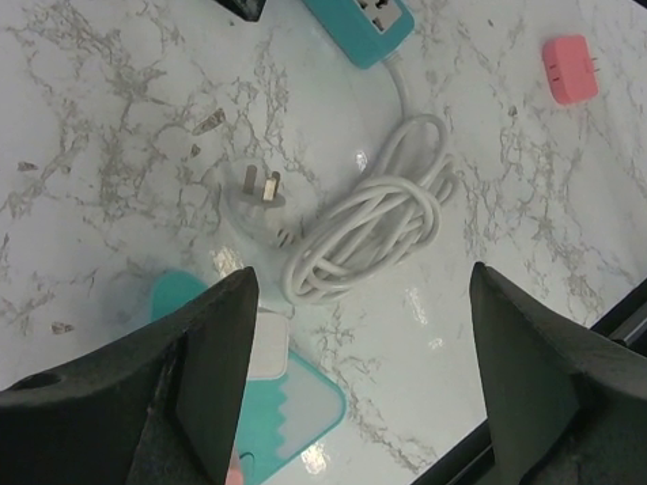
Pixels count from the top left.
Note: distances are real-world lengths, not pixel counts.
distance from point (498, 402) to point (3, 156)?
28.7 cm

From the camera, how far is point (70, 288)?
30.8 cm

Depth check: which is nearer the camera, point (3, 156) or point (498, 402)?
point (498, 402)

Given point (326, 417) and point (623, 192), return the one farther from the camera.
point (623, 192)

